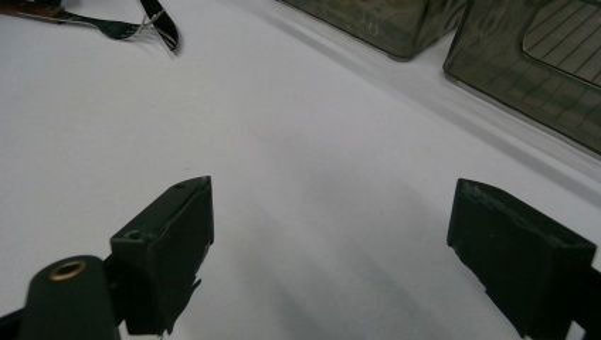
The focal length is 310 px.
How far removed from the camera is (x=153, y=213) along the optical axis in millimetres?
70

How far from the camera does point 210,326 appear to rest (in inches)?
4.54

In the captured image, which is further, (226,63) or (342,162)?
(226,63)

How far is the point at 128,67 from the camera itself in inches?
8.61

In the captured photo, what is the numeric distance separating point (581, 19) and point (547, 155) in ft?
0.49

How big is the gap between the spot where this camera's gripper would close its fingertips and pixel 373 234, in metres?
0.04

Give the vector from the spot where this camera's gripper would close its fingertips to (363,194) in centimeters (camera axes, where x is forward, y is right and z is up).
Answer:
(3.4, 2.1, -0.5)

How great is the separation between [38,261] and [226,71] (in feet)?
0.48

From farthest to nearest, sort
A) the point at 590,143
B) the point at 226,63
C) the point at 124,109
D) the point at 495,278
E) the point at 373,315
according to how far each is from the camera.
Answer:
1. the point at 226,63
2. the point at 124,109
3. the point at 590,143
4. the point at 373,315
5. the point at 495,278

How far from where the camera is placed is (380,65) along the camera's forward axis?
0.21 m

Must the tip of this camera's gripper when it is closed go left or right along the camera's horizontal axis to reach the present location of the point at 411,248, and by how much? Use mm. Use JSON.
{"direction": "right", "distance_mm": 38}

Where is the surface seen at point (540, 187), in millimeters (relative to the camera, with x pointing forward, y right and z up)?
(145, 114, -8)

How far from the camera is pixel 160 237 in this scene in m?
0.06

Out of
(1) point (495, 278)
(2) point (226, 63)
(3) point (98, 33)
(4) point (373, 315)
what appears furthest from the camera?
(3) point (98, 33)

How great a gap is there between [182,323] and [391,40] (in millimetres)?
199

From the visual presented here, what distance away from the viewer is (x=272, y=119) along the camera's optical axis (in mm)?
180

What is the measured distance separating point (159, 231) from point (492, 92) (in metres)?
0.19

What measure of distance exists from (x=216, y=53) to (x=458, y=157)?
176 mm

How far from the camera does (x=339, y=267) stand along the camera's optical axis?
4.99 inches

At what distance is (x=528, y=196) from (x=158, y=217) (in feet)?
0.51

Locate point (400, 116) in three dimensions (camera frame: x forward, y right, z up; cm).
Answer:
(17.7, 5.8, 3.1)

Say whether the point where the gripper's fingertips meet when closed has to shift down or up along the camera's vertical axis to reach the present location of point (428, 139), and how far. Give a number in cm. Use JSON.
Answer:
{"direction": "up", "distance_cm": 2.3}

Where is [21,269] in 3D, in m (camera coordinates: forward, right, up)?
(0.132, -0.120, -0.043)

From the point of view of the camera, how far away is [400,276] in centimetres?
12.3

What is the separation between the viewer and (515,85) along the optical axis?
0.17 metres

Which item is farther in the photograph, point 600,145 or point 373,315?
point 600,145

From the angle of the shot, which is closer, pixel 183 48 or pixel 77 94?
pixel 77 94
